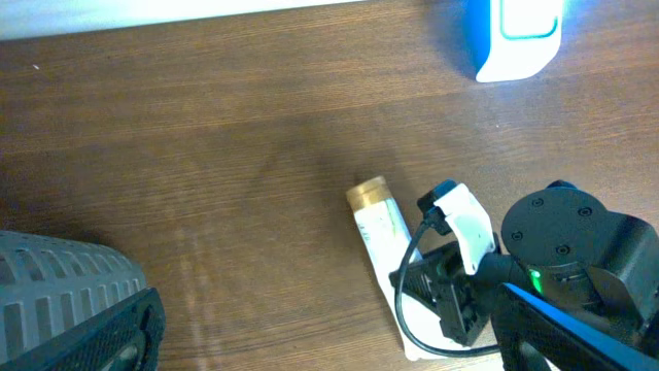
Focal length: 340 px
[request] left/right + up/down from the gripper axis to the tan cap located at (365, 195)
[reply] Right 3.9 centimeters, then down 10.6 centimeters.
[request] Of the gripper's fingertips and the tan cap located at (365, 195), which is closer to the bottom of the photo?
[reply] The gripper's fingertips.
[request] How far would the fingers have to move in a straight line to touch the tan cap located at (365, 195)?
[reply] ~29.2 centimeters.
